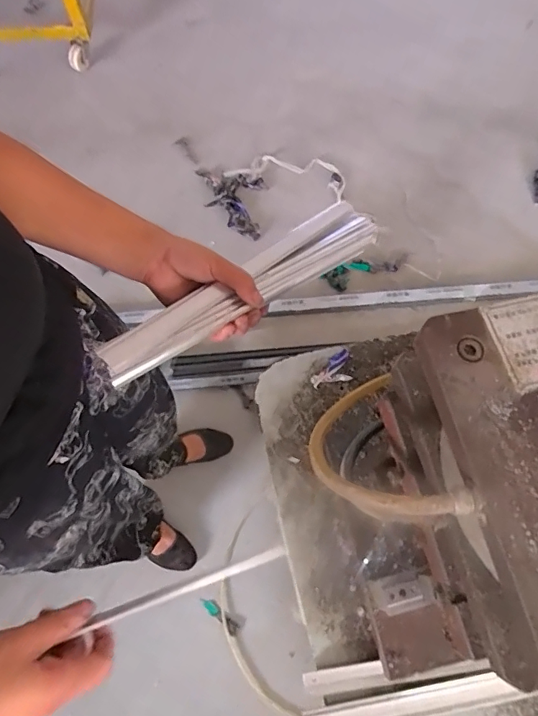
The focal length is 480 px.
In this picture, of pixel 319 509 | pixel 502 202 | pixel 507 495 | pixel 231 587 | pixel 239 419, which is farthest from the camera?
pixel 502 202

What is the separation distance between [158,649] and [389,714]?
0.97 m

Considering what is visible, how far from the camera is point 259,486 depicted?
139.6cm

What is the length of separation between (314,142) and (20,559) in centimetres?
188.6

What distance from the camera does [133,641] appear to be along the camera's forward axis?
123.2 centimetres

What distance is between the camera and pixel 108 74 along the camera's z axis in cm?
200.7

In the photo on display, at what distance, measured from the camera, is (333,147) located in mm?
1911

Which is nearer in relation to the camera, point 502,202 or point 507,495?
point 507,495

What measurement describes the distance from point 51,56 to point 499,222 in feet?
6.29

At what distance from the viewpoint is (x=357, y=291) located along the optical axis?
1.59 meters

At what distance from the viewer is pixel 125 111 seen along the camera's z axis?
1943 mm

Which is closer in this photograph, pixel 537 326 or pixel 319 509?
pixel 537 326

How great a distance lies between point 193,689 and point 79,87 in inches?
86.47

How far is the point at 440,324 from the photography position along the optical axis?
1.010 feet

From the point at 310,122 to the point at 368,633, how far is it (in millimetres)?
2011

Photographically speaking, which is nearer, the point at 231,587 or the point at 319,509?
the point at 319,509

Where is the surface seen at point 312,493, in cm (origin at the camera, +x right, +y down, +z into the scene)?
(4.9, 15.1, 53.2)

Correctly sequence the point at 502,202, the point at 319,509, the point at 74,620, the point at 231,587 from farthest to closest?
the point at 502,202 > the point at 231,587 > the point at 319,509 > the point at 74,620

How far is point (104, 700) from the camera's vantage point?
1172mm

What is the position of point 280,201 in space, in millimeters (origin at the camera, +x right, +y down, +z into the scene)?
(43, -585, 1793)

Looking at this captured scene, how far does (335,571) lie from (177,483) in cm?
104.8

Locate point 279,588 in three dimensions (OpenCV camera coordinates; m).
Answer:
(0.028, 0.590, 1.224)

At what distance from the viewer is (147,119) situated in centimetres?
192.0
